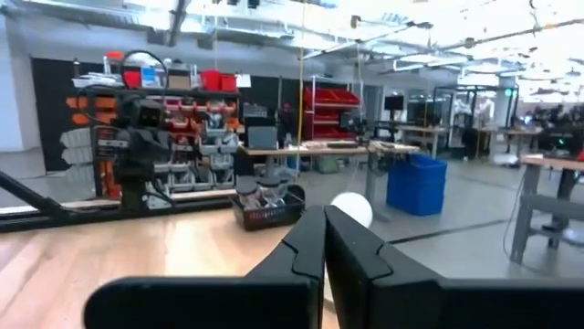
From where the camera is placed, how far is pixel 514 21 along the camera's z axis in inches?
192.77

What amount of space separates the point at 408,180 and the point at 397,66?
11.078 ft

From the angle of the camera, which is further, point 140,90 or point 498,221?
point 498,221

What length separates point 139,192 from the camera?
2.285ft

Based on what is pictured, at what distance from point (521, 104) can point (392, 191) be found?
149.67 inches

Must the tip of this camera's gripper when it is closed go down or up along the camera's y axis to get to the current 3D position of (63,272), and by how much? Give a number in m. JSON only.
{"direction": "down", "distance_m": 0.152}

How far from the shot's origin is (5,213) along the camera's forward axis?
640mm

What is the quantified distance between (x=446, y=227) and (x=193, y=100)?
2.658m

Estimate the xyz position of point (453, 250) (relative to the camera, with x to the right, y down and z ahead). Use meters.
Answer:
(1.338, 0.709, 2.448)

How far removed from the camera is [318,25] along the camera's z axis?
5.152 m

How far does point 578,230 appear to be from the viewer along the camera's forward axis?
2.301 m

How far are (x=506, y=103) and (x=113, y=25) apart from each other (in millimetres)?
6871

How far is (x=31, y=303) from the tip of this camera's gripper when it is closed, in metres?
0.487

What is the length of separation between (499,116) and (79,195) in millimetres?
6640

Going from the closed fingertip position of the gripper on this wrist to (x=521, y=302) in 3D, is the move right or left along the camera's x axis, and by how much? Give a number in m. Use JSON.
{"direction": "right", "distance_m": 0.016}

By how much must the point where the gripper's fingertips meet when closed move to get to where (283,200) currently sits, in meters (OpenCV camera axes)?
(-0.035, 0.065, 0.603)

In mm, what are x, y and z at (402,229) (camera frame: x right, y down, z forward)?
(1075, 625, 2882)

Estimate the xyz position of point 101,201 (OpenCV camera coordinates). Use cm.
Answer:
(-50.2, 9.3, 76.5)

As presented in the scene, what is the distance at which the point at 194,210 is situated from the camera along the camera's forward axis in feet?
2.470

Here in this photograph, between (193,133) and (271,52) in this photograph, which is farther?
(271,52)

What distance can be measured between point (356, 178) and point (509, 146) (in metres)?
3.438

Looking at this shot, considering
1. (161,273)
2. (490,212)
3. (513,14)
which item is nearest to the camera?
(161,273)

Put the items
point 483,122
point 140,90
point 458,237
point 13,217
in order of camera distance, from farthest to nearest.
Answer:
1. point 483,122
2. point 458,237
3. point 140,90
4. point 13,217

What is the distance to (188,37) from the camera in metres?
4.856

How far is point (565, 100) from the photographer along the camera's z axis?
16.387ft

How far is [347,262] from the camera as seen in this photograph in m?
0.072

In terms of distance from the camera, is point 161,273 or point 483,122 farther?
point 483,122
